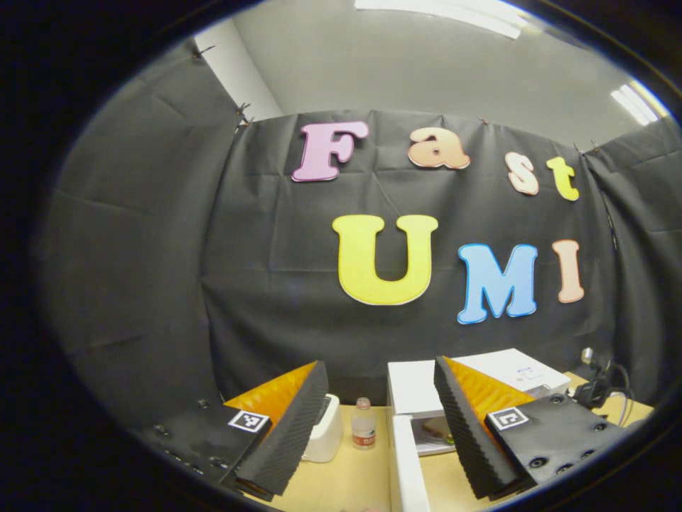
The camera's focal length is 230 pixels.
1. I want to know how far the surface at x=455, y=276 is from the surface at x=325, y=145.
Roughly 30.6 inches.
2. What is the depth value of the surface at x=246, y=219?
Roughly 31.0 inches.
3. distance camera the surface at x=467, y=350
Roughly 25.5 inches.
4. Would the surface at x=455, y=276 be more than 20 inches from the camera in this shot? (Y/N)
Y.
5. Quick sanity check: the surface at x=330, y=345 more than 40 inches out from the camera? (Y/N)
N.
6. How far into the scene is the surface at x=432, y=93, counting from the camera?
Roughly 62.3 inches.
